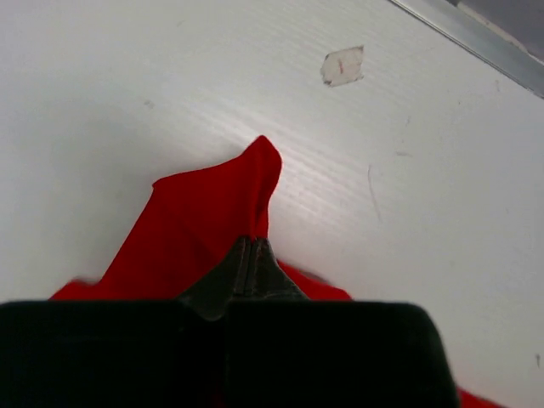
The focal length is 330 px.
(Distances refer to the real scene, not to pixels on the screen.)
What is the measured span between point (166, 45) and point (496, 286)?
0.28 m

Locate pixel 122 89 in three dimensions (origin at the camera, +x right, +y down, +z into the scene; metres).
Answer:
(-0.083, -0.068, 0.193)

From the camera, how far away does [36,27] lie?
0.18 metres

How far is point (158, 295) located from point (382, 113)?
0.18 meters

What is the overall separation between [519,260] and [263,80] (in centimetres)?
22.2

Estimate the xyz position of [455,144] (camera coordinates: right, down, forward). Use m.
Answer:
(0.128, -0.042, 0.223)

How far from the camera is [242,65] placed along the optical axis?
0.656 ft

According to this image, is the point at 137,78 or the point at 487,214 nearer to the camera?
the point at 137,78

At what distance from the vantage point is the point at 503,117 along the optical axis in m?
0.23

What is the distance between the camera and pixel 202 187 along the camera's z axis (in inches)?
7.72

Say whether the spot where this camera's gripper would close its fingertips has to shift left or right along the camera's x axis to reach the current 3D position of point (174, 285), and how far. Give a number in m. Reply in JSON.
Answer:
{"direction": "left", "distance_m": 0.048}

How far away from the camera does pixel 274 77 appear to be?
203 mm

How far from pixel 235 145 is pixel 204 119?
2.4cm

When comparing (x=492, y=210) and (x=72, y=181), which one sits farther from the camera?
(x=492, y=210)

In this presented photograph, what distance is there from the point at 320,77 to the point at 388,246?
11.9 cm

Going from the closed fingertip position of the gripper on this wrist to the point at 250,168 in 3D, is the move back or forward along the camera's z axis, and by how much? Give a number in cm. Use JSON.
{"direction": "forward", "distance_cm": 5.0}

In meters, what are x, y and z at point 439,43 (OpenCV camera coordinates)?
(0.113, -0.106, 0.215)

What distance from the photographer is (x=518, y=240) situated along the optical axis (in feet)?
0.78

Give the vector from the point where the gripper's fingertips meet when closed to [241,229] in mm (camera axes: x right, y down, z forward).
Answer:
(-8, -4, 44)

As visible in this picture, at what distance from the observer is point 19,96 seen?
7.32 inches

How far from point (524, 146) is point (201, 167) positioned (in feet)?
0.73

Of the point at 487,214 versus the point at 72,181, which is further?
the point at 487,214

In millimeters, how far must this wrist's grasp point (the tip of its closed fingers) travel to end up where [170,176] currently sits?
78

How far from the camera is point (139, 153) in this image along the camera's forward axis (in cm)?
19.7

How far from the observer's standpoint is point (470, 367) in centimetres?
24.3
